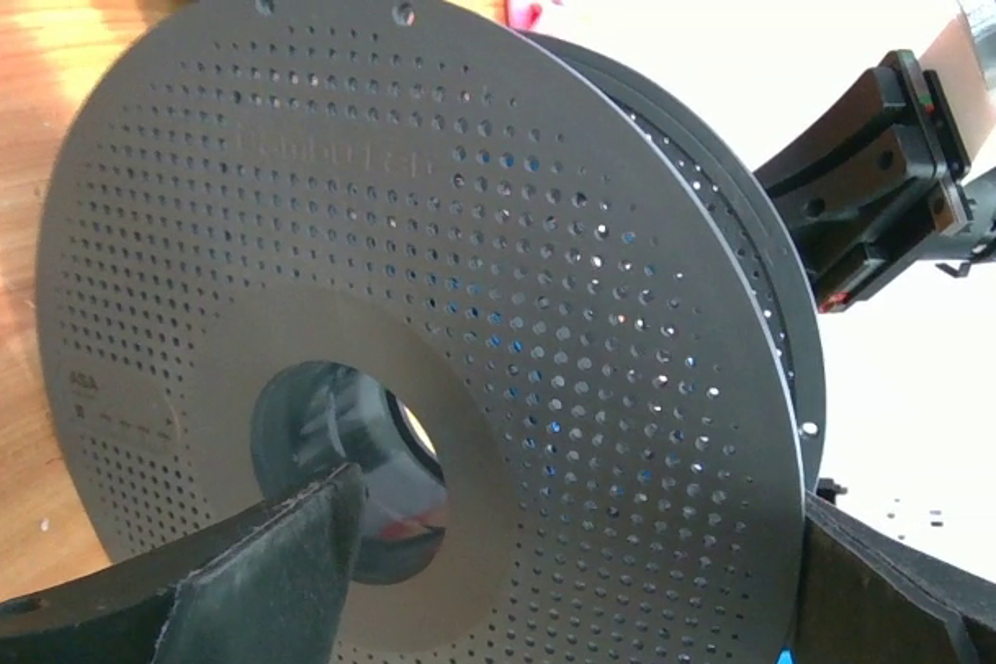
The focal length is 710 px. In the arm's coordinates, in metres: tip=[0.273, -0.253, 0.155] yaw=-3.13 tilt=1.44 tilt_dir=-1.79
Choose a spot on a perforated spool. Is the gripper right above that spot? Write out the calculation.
Perforated spool: pixel (347, 175)
Where the gripper would land: (144, 550)
Gap right in the image ~ -0.055 m, after correcting for the viewing angle (in raw pixels, the point is right of the landing spot)
Gap up in the image ~ 0.048 m
Image right, in the arm's axes = (cos(yaw), sin(yaw)) = (cos(-3.13), sin(-3.13)) = (-1.000, -0.012)
Image up, in the arm's axes = (-sin(yaw), cos(yaw)) = (0.012, -1.000)
Move = gap right * image right + gap up * image up = -0.055 * (-1.000, -0.012) + 0.048 * (0.012, -1.000) = (0.056, -0.047) m
New position = tip + move = (0.273, -0.253) + (0.056, -0.047) = (0.329, -0.300) m
Length of the move = sqrt(0.056**2 + (-0.047)**2) = 0.073 m
Lined up (within 0.02 m)? 0.073 >= 0.02, so no
